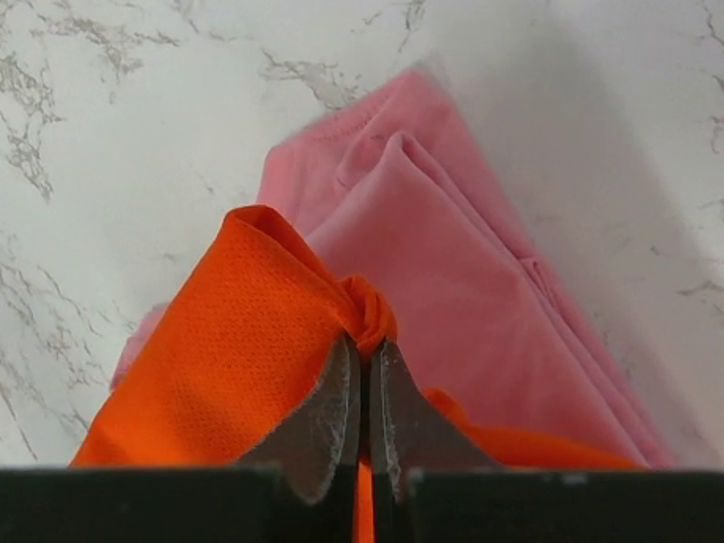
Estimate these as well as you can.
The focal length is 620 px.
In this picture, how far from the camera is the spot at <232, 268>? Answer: 15.0 cm
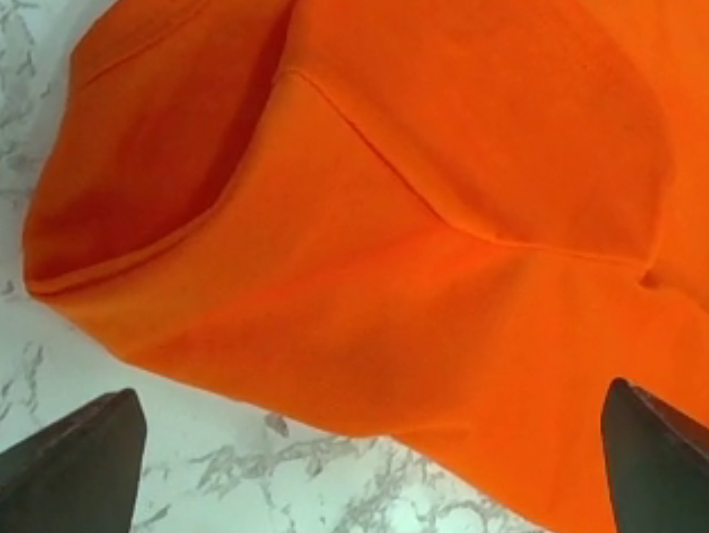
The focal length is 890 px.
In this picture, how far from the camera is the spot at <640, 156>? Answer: 33.0 cm
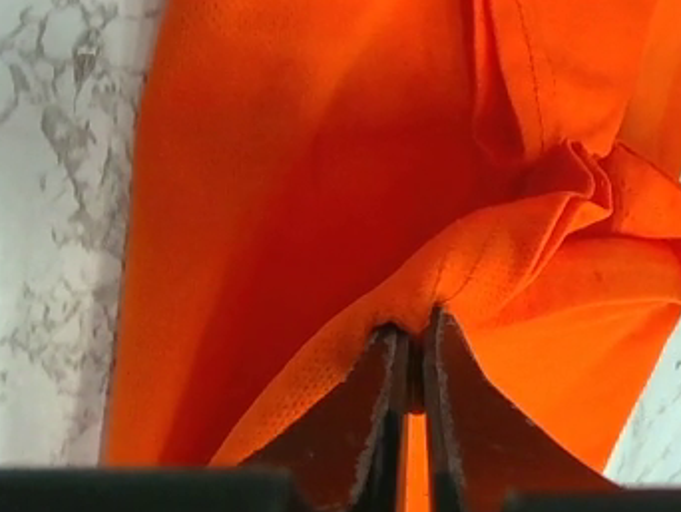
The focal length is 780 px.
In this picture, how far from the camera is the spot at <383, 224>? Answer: 20.3 cm
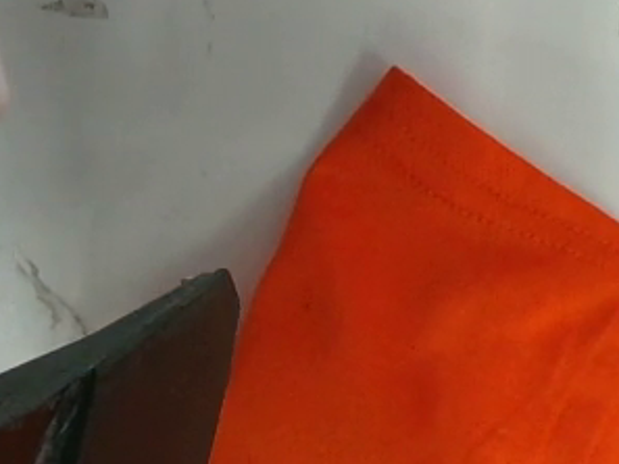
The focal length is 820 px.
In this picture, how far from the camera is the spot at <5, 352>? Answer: 18.2 cm
